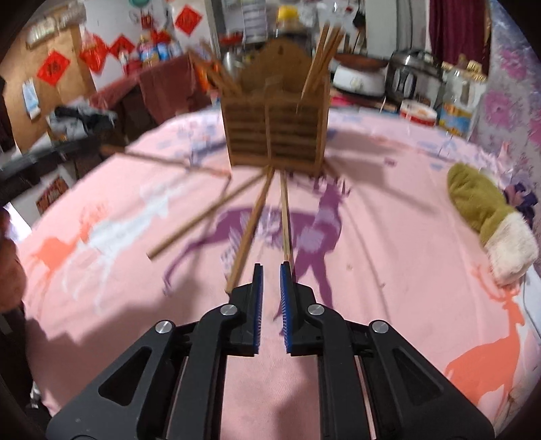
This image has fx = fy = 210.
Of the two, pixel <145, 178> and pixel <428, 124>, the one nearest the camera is pixel <145, 178>.
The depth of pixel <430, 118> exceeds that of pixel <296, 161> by 11.9 centimeters.
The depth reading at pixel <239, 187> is 27.7 centimeters.
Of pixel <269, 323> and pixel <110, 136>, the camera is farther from pixel <110, 136>.
